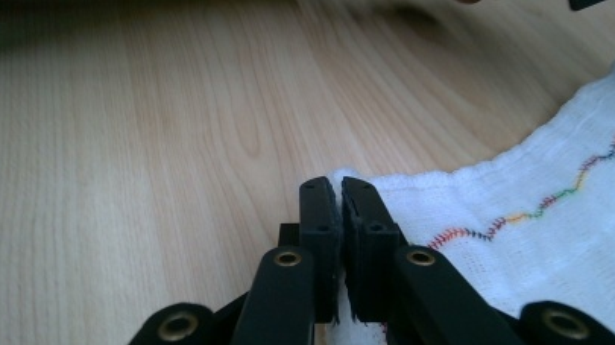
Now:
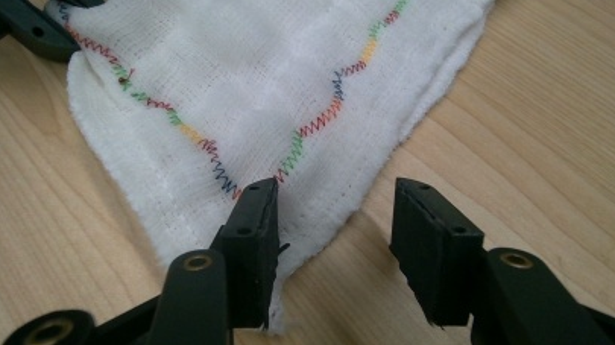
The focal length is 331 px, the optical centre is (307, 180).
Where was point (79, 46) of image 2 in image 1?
moved
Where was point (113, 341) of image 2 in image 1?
on the gripper
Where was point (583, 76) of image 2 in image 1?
out of view
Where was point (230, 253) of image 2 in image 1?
on the gripper
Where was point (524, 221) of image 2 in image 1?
out of view
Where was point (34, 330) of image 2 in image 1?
on the gripper
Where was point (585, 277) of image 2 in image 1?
out of view
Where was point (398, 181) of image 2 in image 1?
on the gripper
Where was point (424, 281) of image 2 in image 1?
on the gripper
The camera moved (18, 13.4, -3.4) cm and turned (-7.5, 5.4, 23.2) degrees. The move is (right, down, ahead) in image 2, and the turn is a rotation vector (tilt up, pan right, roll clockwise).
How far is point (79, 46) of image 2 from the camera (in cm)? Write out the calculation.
In image 1: it moved, so can't triangulate
Estimated depth ≈ 12.4 cm
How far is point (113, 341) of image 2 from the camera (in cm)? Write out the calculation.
In image 1: it moves with the camera, so can't triangulate
Estimated depth ≈ 5.6 cm
